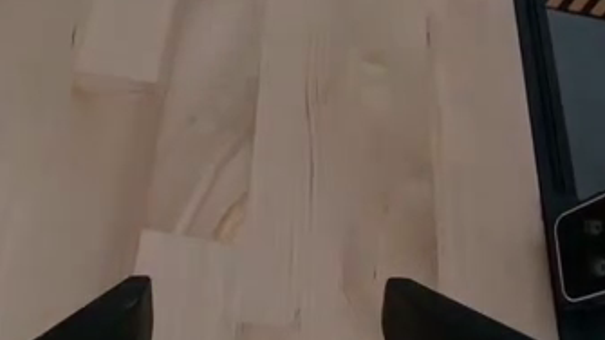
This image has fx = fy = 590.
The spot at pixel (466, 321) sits 9 centimetres from the camera.
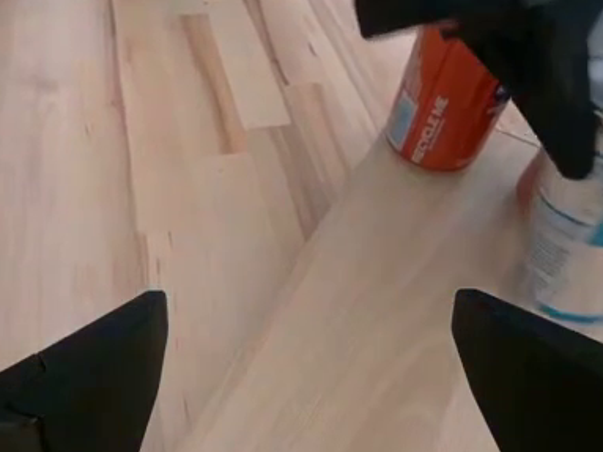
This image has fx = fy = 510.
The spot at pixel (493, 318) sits 9 centimetres from the camera.
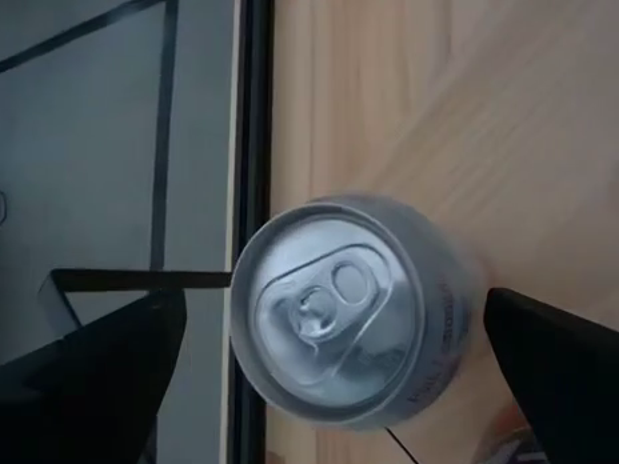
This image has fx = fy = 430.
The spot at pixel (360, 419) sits 9 centimetres from the camera.
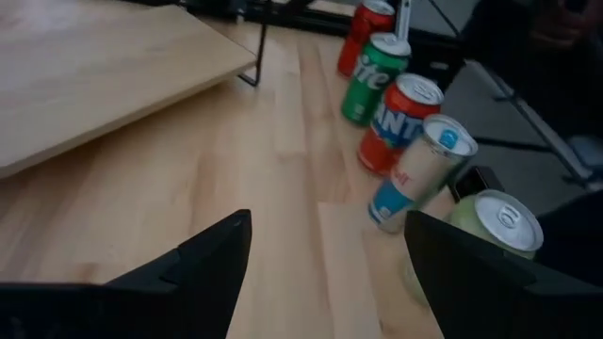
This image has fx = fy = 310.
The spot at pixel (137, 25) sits 43 centimetres from the camera.
